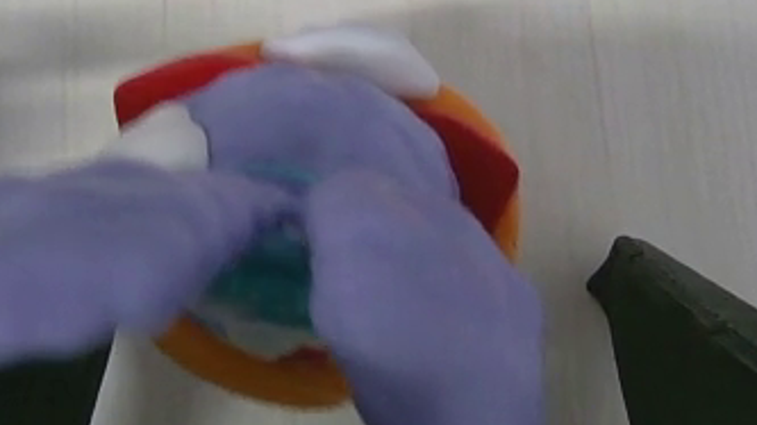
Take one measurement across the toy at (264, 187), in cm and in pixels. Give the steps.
Physical span ≈ 4.5 cm
Edge pixels: (207, 378), (312, 33)
Span in pixels = sqrt((312 - 207)^2 + (378 - 33)^2) = 361 px
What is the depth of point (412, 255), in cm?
7.5
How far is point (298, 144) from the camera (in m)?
0.091
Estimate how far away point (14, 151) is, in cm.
16.1
